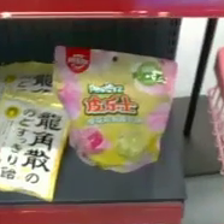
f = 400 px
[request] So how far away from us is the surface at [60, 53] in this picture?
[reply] 0.545 m, roughly.
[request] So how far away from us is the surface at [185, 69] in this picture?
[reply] 1.457 m, roughly.
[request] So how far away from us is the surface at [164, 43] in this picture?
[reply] 0.734 m, roughly.
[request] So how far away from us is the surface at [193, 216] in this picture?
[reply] 1.139 m, roughly.
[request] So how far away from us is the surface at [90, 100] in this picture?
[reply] 0.558 m, roughly.
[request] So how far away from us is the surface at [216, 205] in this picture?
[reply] 1.166 m, roughly.
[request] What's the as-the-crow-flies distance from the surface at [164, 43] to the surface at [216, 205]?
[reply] Close to 0.619 m.
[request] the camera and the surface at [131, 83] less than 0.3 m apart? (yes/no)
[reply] no
